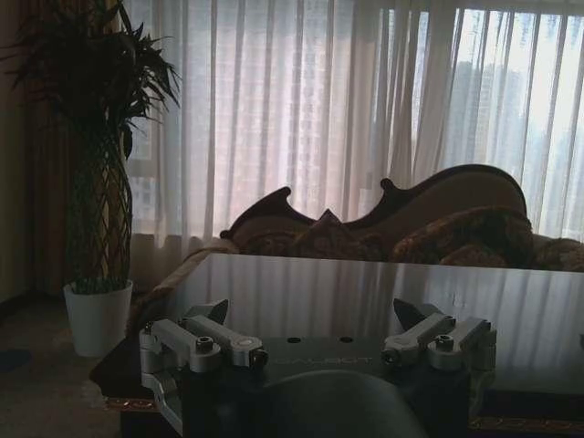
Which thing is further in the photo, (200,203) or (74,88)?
(200,203)

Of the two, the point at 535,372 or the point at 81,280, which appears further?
the point at 81,280

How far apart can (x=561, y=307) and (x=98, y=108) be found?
6.142 ft

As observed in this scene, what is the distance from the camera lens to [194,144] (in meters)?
2.478

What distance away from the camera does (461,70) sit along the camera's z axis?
247.6cm

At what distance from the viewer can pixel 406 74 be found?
2446mm

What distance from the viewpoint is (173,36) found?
239.2cm

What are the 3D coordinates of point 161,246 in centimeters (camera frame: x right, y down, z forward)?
(-94.4, 17.6, 258.6)

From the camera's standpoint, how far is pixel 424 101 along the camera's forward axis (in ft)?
8.196

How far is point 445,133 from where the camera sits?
99.59 inches

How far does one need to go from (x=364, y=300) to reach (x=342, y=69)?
224.9 centimetres

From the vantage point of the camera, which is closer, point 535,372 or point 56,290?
point 535,372

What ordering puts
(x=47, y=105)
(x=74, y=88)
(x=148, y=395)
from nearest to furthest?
(x=148, y=395) < (x=74, y=88) < (x=47, y=105)

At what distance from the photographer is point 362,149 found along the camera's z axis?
2514mm

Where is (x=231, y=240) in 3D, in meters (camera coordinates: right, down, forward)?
(-0.325, 0.094, 1.897)

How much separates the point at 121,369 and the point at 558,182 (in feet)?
10.126

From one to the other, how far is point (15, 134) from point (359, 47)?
89.27 inches

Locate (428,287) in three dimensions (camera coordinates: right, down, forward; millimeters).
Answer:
(223, 108, 590)

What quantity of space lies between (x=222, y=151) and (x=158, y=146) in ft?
1.457

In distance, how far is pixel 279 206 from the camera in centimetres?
195.1

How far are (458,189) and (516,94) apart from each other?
115.1 centimetres

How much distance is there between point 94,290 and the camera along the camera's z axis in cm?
180.4

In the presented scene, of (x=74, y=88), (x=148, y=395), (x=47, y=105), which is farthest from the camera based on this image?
(x=47, y=105)
